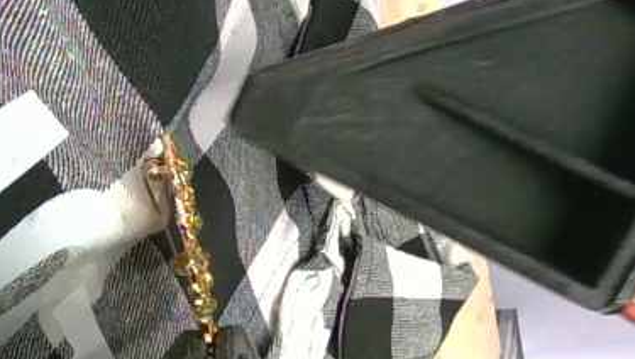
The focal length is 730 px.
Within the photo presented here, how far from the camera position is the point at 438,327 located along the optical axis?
30.9cm

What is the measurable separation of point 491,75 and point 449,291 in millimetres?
176

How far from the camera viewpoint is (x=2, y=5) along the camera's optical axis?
0.404ft

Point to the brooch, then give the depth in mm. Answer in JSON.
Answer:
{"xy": [185, 227], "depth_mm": 147}

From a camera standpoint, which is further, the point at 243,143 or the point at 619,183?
the point at 243,143

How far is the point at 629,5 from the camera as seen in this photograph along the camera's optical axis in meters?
0.15

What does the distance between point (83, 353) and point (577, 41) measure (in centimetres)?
11.7

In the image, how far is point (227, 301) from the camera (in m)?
0.19

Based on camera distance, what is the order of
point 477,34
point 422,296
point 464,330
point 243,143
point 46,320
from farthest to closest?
point 464,330
point 422,296
point 243,143
point 477,34
point 46,320

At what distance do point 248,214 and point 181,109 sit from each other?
43 millimetres

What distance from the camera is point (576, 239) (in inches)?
6.34

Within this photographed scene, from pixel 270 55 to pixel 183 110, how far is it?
2.11 inches

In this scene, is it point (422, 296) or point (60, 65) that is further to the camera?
point (422, 296)

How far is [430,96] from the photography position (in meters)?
0.15

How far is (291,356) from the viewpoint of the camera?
0.709 ft

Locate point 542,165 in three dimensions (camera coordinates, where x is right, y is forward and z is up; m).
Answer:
(0.047, 0.159, 0.003)

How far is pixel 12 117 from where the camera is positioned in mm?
121

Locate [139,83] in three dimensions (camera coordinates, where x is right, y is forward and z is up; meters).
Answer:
(-0.039, 0.157, 0.021)
